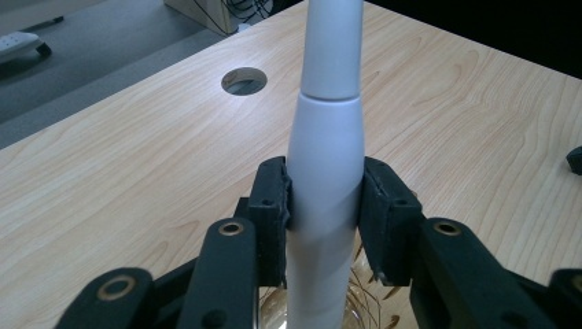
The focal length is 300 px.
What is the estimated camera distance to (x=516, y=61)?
342 millimetres

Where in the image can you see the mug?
[357, 288]

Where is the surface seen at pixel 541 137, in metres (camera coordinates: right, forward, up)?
(0.228, 0.269, 0.025)

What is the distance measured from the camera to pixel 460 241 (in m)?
0.065

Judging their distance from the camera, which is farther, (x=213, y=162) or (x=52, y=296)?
(x=213, y=162)

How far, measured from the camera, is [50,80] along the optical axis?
1323 mm

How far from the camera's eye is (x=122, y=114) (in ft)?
0.964

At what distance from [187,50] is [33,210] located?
1404 mm

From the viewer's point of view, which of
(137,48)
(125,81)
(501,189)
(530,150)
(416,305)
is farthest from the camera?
(137,48)

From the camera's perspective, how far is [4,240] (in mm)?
214

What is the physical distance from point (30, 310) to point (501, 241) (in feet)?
1.029

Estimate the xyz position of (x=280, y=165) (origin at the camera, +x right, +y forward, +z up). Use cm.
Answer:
(-0.3, 9.8, 0.0)

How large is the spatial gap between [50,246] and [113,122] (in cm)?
12.5

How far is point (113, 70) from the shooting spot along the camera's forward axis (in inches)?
53.78

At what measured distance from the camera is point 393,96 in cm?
30.5

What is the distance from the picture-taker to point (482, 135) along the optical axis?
0.889 ft

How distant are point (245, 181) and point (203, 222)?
46 millimetres

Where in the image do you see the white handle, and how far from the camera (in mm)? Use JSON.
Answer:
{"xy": [326, 172], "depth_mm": 86}

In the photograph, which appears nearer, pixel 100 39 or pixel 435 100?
pixel 435 100
